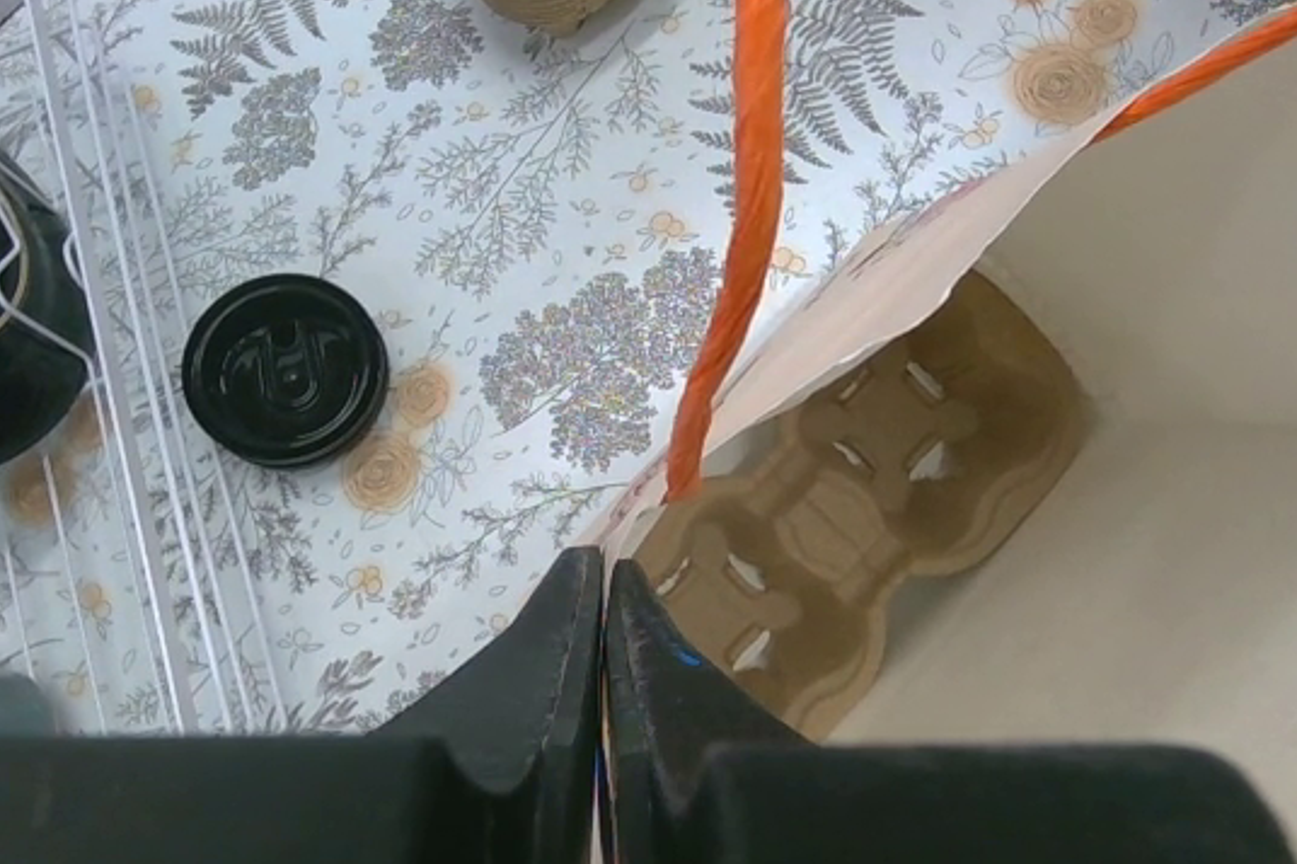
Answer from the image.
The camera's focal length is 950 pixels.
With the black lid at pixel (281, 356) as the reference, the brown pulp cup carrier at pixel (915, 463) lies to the right in the picture.
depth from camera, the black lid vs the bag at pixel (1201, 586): farther
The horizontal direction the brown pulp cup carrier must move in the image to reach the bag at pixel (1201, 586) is right.
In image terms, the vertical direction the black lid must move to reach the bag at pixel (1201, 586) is down.
